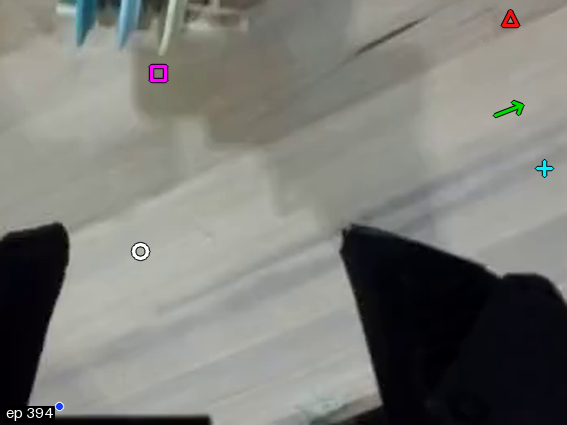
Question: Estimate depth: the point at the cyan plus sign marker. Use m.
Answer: 0.463 m

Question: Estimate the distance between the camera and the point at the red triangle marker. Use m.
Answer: 0.427 m

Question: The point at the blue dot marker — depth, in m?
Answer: 0.483 m

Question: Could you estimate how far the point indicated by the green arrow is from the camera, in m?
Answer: 0.447 m

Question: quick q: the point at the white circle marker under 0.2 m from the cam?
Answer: no

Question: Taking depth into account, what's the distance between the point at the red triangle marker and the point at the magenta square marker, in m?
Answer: 0.241 m

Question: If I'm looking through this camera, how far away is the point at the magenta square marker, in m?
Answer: 0.410 m

